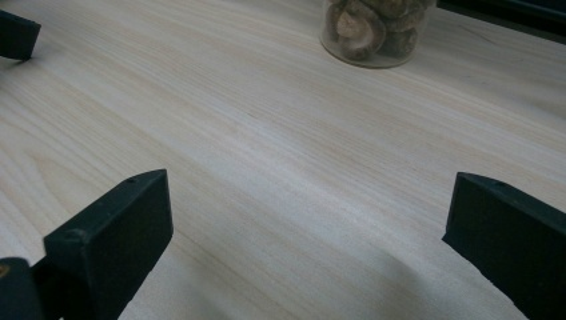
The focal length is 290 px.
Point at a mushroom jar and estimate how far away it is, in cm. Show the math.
Position in the image: (371, 28)
Edges: (322, 34), (421, 34)
Apparent size = 421 - 322 = 99 px
Physical size ≈ 5.8 cm
Distance = focal length · physical size / apparent size = 290 · 5.8 / 99 = 17.0 cm
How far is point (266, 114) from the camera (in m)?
0.152
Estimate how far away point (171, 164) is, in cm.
13.2
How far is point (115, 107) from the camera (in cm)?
15.2
